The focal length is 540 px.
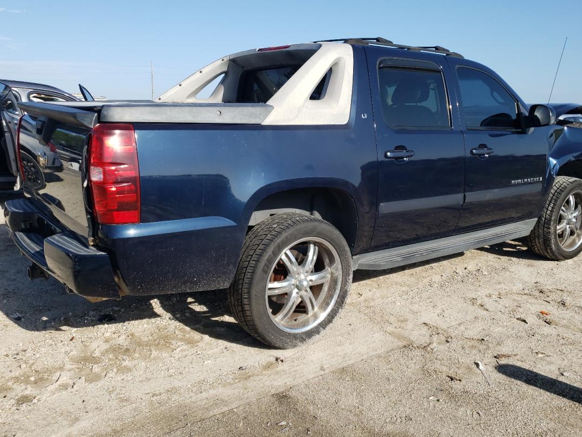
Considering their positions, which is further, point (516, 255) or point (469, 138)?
point (516, 255)

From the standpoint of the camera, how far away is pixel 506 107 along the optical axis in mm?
4832

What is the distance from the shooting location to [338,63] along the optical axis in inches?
147

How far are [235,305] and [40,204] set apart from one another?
1.66 metres

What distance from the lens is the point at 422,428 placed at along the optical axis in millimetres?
2614

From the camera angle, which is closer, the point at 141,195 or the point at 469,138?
the point at 141,195

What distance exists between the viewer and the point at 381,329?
12.4ft

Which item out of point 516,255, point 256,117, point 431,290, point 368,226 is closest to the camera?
point 256,117

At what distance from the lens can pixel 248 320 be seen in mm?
3248

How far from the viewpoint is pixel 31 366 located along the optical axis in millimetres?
3231

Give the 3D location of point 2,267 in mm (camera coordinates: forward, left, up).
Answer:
(5041, 2629, -443)

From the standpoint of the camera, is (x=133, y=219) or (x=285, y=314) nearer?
(x=133, y=219)

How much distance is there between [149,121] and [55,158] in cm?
90

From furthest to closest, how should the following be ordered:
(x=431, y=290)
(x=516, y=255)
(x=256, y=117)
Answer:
(x=516, y=255)
(x=431, y=290)
(x=256, y=117)

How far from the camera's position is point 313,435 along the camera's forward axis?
8.43 ft

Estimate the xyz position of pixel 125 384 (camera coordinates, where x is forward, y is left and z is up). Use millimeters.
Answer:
(3049, 917, -917)

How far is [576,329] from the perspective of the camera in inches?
148

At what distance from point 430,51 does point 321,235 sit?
6.72ft

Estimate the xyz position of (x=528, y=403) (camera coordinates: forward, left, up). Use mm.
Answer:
(2804, -1241, -968)

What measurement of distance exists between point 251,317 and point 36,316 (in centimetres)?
175

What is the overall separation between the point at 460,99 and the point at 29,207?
3.44m

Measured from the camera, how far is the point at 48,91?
782 centimetres

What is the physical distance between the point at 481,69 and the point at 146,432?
394 cm
